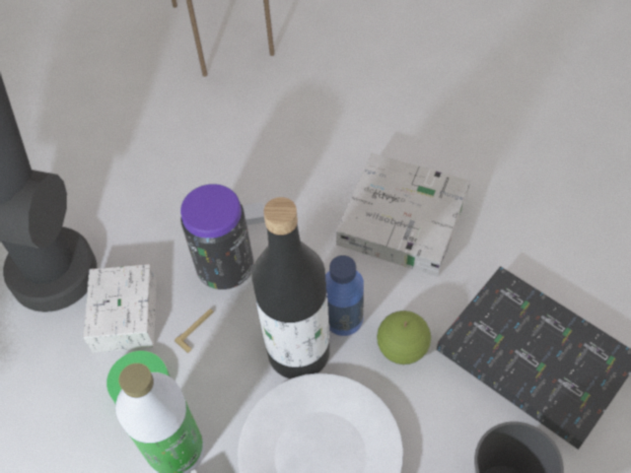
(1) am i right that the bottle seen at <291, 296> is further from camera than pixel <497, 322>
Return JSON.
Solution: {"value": false}
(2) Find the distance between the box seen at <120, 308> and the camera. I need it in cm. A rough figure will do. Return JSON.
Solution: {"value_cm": 99}
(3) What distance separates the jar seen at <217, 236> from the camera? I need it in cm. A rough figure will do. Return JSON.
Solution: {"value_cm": 94}
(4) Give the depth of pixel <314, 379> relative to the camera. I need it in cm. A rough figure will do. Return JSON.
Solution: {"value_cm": 95}
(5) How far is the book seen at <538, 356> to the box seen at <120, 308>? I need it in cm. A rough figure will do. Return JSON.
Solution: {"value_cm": 50}
